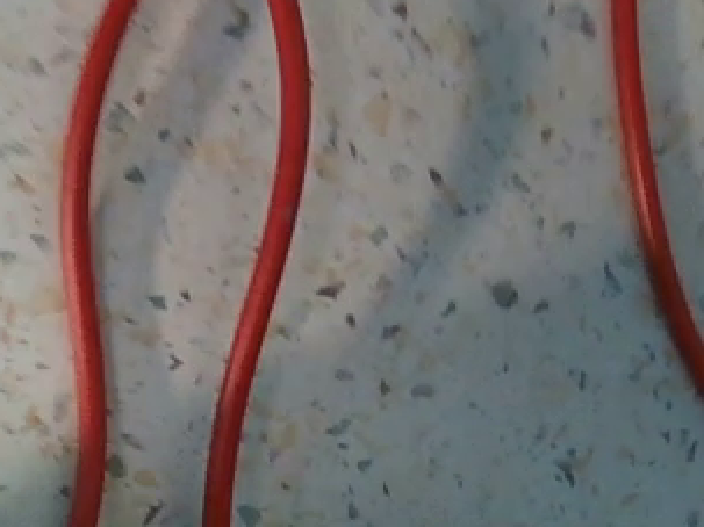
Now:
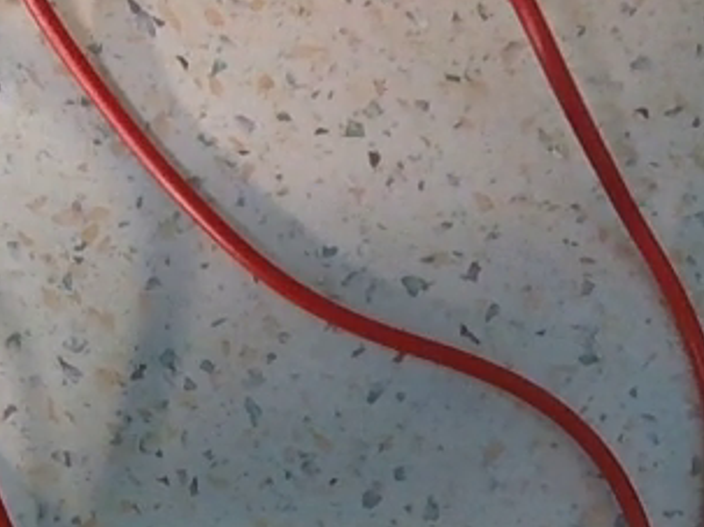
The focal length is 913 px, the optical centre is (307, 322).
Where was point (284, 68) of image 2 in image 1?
out of view
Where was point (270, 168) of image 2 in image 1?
out of view
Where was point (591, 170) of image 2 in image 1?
out of view
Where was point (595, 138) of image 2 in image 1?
out of view
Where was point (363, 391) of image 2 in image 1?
out of view
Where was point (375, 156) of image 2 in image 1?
out of view
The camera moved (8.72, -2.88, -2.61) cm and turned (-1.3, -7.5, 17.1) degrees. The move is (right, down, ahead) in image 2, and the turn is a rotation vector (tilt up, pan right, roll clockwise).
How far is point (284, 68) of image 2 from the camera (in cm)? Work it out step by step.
In image 1: out of view, so can't triangulate
Depth by eye ≈ 14.4 cm
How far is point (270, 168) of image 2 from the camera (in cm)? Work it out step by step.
In image 1: out of view, so can't triangulate
Depth by eye ≈ 14.3 cm
